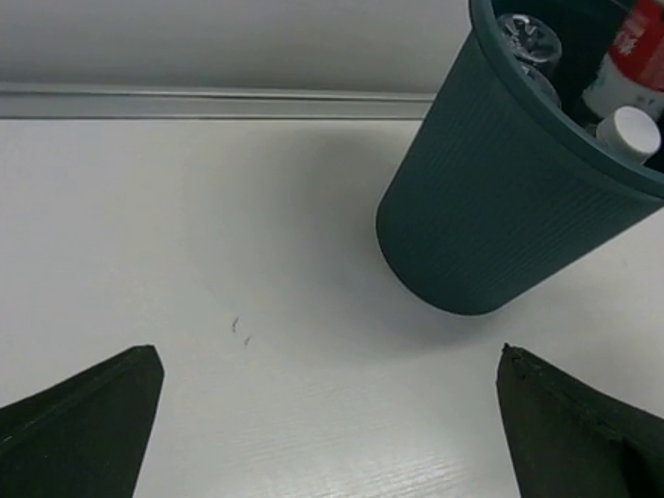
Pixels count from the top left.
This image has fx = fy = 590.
the white cap at (627, 132) horizontal offset from tool tip ... right: 8.0 inches
axial distance tip to the bin at (503, 192) ... 9.4 inches
lateral correction for the bin at (503, 192) ... right: 4.6 inches
